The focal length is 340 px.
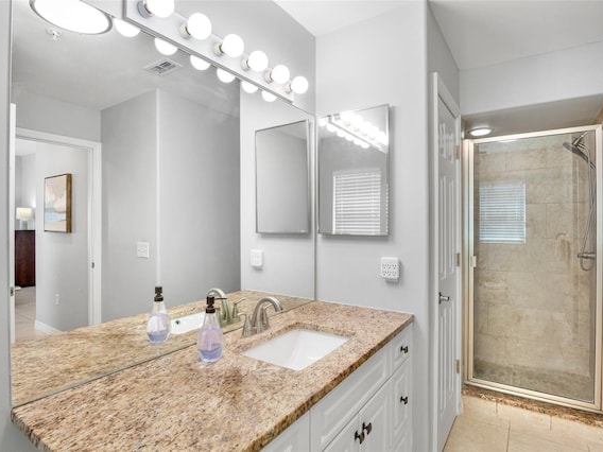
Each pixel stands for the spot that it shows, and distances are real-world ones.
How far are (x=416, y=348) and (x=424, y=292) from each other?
31 centimetres

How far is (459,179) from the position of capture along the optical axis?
2.50 meters

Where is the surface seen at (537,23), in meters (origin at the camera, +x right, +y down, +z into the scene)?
(1.36, -1.16, 1.94)

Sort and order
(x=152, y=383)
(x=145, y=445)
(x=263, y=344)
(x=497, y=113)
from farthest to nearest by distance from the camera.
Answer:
1. (x=497, y=113)
2. (x=263, y=344)
3. (x=152, y=383)
4. (x=145, y=445)

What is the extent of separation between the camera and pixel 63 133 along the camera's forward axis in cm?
101

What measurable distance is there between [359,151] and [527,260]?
6.05 ft

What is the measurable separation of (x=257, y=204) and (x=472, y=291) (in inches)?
82.5

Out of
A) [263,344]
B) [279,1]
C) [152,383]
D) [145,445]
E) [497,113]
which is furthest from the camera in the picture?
[497,113]

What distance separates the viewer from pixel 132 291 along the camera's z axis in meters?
1.17

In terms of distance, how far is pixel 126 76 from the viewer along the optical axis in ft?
3.84

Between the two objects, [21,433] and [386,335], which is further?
[386,335]

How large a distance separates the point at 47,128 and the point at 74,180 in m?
0.16

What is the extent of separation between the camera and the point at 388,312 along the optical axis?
1814mm

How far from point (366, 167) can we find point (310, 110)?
0.50m

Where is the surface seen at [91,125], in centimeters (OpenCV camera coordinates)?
(-64, -31, 106)

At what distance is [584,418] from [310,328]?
2244mm

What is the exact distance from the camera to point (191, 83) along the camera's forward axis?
1.39 metres

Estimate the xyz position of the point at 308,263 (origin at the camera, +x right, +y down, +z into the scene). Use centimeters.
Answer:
(4, 22, 203)

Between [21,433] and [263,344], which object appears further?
[263,344]

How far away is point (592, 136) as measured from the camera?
7.95ft

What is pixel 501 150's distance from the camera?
2.76 meters

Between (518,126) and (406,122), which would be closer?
(406,122)

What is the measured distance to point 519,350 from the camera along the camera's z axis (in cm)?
276
